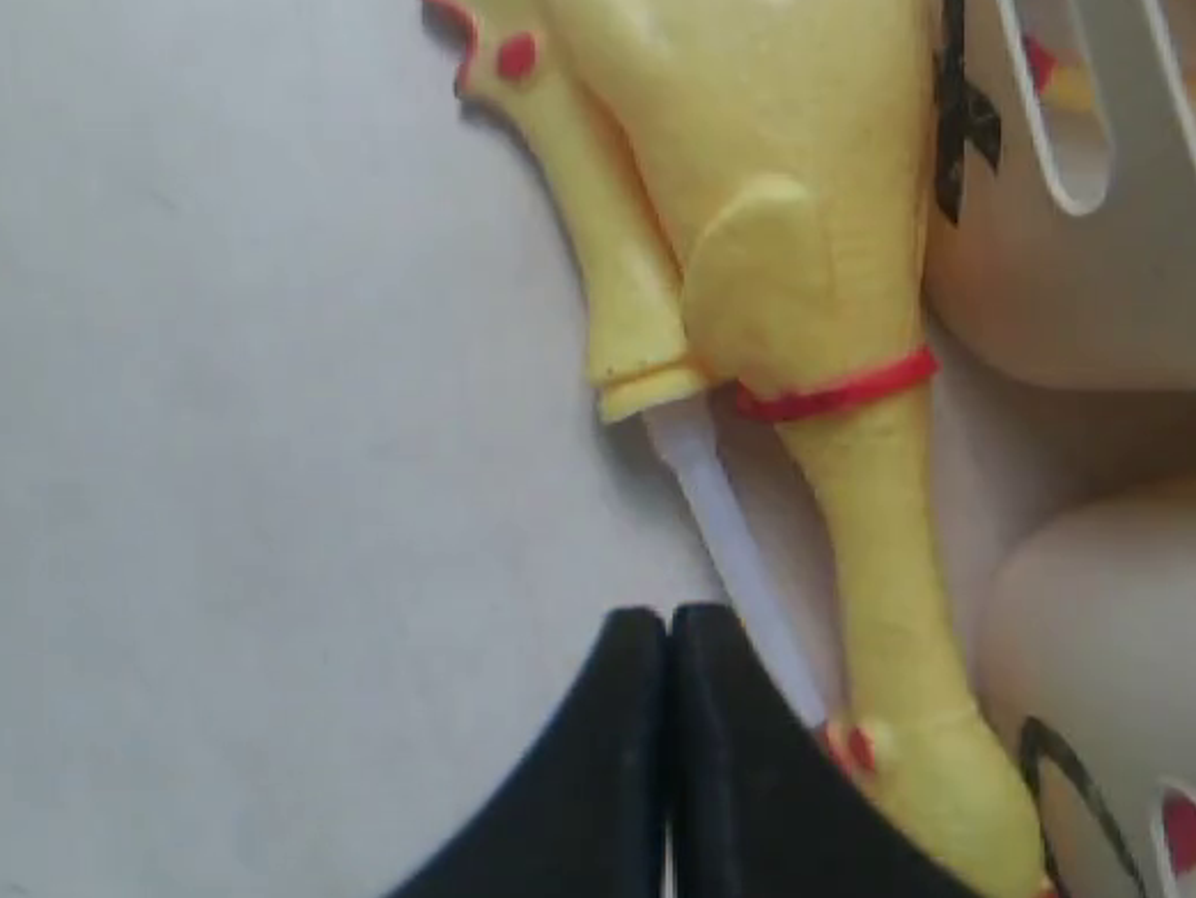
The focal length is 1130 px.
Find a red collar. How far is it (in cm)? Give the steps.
Location: (859, 389)
Edges: (739, 410), (938, 365)
Apparent size = √((938 − 739)² + (410 − 365)²) = 204 px
Physical size ≈ 4.9 cm
Depth = focal length × physical size / apparent size = 1130 × 4.9 / 204 = 27.1 cm
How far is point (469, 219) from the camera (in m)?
0.315
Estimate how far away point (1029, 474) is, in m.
0.337
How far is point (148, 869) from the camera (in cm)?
28.7
